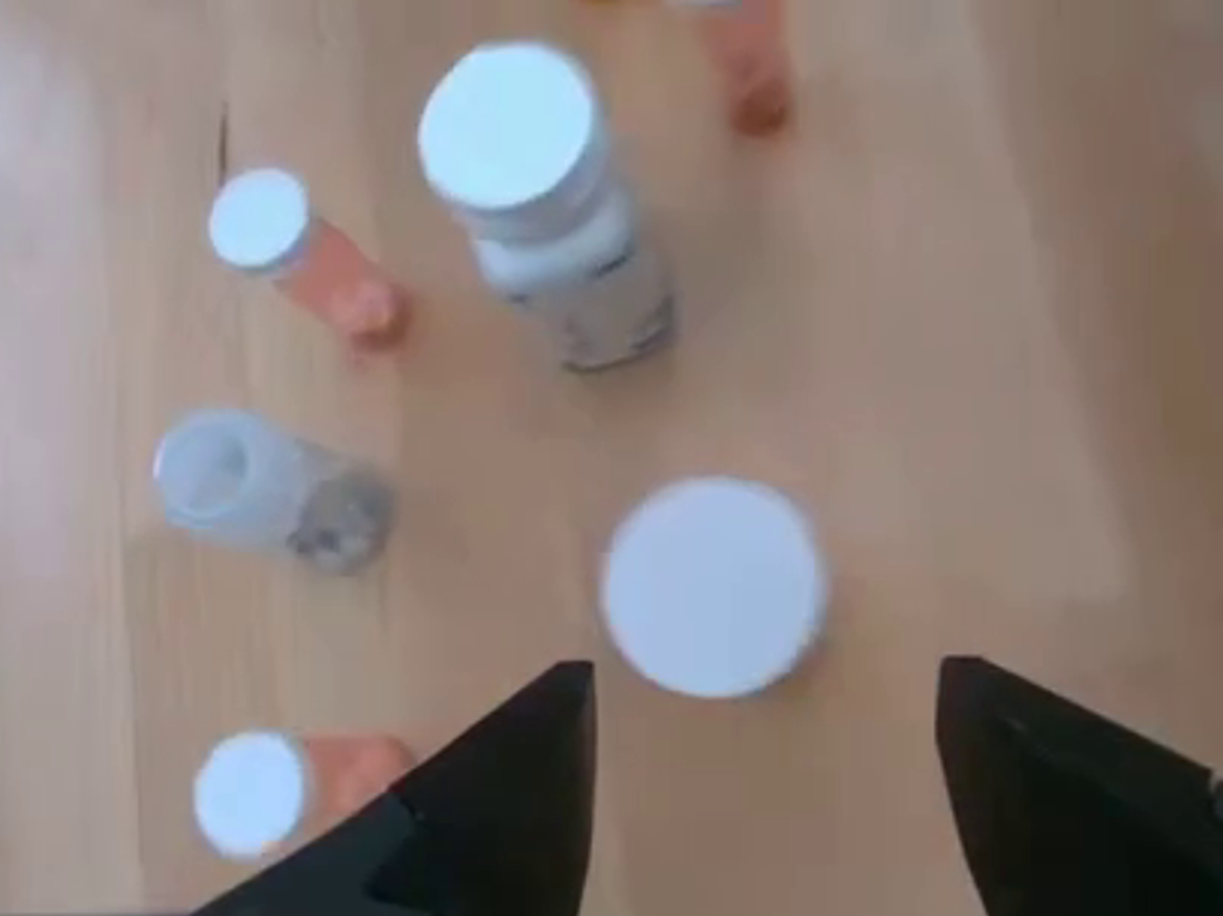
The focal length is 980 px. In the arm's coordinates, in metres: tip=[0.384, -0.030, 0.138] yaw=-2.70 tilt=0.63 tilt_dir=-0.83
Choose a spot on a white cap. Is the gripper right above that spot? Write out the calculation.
White cap: at (710, 575)
Spot straight below the gripper: (846, 747)
Error right in the image ≈ -0.023 m
Error up in the image ≈ 0.032 m
Image right, in the arm's axes = (cos(yaw), sin(yaw)) = (cos(-2.70), sin(-2.70)) = (-0.904, -0.427)
Image up, in the arm's axes = (-sin(yaw), cos(yaw)) = (0.427, -0.904)
Move = error right × image right + error up × image up = -0.023 × (-0.904, -0.427) + 0.032 × (0.427, -0.904) = (0.034, -0.019) m
Target = tip + move = (0.384, -0.030) + (0.034, -0.019) = (0.418, -0.049) m
Distance to move = √(0.034² + (-0.019)²) = 0.039 m
Lined up (within 0.02 m)? 0.039 ≥ 0.02, so no
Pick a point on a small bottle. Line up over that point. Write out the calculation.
Small bottle: at (277, 241)
Spot straight below the gripper: (846, 747)
Error right in the image ≈ -0.128 m
Error up in the image ≈ 0.117 m
Image right, in the arm's axes = (cos(yaw), sin(yaw)) = (cos(-2.70), sin(-2.70)) = (-0.904, -0.427)
Image up, in the arm's axes = (-sin(yaw), cos(yaw)) = (0.427, -0.904)
Move = error right × image right + error up × image up = -0.128 × (-0.904, -0.427) + 0.117 × (0.427, -0.904) = (0.166, -0.051) m
Target = tip + move = (0.384, -0.030) + (0.166, -0.051) = (0.550, -0.081) m
Distance to move = √(0.166² + (-0.051)²) = 0.174 m
Lined up before the move (within 0.02 m)? 0.174 ≥ 0.02, so no
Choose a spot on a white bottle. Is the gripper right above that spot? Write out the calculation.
White bottle: at (518, 154)
Spot straight below the gripper: (846, 747)
Error right in the image ≈ -0.059 m
Error up in the image ≈ 0.117 m
Image right, in the arm's axes = (cos(yaw), sin(yaw)) = (cos(-2.70), sin(-2.70)) = (-0.904, -0.427)
Image up, in the arm's axes = (-sin(yaw), cos(yaw)) = (0.427, -0.904)
Move = error right × image right + error up × image up = -0.059 × (-0.904, -0.427) + 0.117 × (0.427, -0.904) = (0.103, -0.081) m
Target = tip + move = (0.384, -0.030) + (0.103, -0.081) = (0.487, -0.111) m
Distance to move = √(0.103² + (-0.081)²) = 0.131 m
Lined up (within 0.02 m)? 0.131 ≥ 0.02, so no
